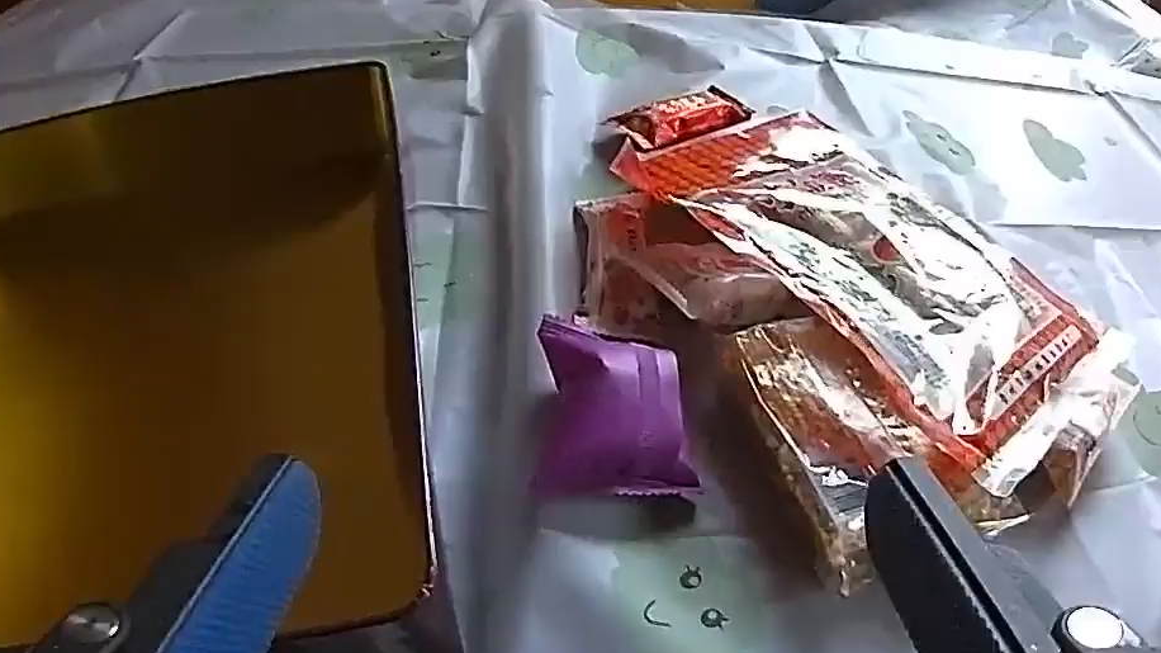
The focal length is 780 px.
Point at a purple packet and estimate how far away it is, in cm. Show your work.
Position in the image: (616, 420)
Edges: (616, 337), (616, 496)
Apparent size = 496 - 337 = 159 px
Real size ~ 5.0 cm
Distance = focal length * real size / apparent size = 780 * 5.0 / 159 = 24.5 cm
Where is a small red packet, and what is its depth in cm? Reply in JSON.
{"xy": [679, 118], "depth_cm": 39.7}
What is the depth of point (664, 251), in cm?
29.9
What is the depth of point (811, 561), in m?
0.224
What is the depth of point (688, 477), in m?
0.238
